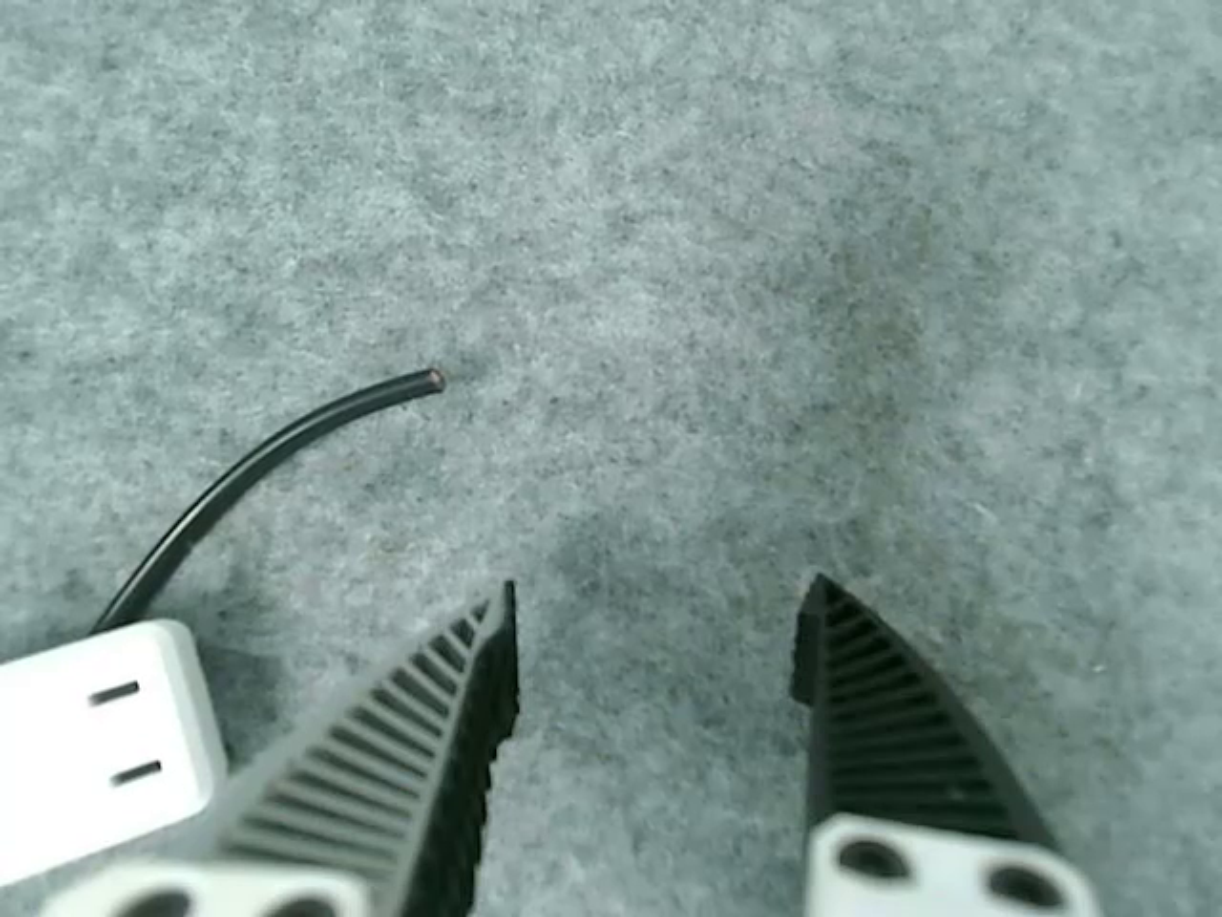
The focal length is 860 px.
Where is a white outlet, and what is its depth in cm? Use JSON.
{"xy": [86, 755], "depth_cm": 11.3}
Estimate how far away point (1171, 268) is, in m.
0.152
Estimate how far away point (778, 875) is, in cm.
13.5
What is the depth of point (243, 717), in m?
0.135
